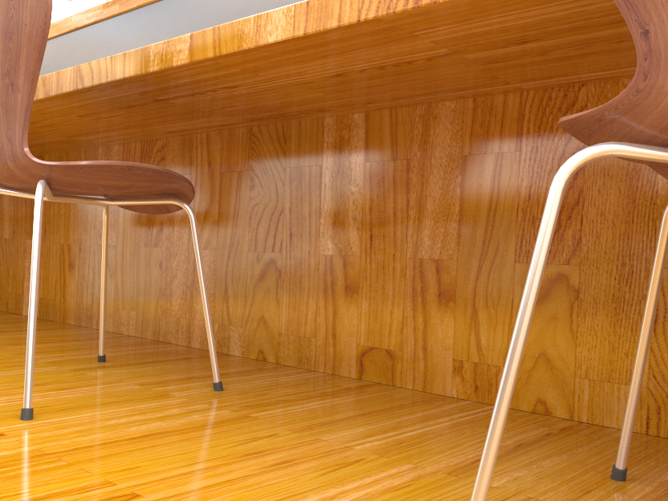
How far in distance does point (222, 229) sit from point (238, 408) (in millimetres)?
706

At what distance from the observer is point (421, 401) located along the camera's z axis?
4.22 feet

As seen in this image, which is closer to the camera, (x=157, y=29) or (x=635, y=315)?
(x=635, y=315)

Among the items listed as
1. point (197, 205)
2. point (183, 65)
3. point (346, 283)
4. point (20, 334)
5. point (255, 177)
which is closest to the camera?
point (183, 65)

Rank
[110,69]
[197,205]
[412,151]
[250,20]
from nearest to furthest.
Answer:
1. [250,20]
2. [110,69]
3. [412,151]
4. [197,205]

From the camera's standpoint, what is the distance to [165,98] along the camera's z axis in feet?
4.69

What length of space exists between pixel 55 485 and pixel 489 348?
784 mm

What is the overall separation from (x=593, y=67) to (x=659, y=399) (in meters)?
0.52

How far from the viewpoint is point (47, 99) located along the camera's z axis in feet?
4.91

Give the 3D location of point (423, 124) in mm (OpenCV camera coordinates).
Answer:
(174, -244, 1392)

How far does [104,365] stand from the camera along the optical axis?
1.52 m

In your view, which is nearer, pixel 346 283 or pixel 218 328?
pixel 346 283

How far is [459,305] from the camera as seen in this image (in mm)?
1326

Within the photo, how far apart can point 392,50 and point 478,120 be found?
0.33m

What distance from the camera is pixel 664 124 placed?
0.55 meters

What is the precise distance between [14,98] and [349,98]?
0.59 m

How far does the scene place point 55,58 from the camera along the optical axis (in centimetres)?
248

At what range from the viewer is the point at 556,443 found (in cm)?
102

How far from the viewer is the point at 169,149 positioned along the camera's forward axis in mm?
1945

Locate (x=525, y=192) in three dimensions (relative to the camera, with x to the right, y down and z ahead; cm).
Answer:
(33, -10, 125)

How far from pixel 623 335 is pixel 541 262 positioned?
630mm

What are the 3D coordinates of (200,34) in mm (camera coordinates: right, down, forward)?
(-212, -342, 1136)

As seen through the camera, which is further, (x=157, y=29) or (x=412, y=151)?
(x=157, y=29)
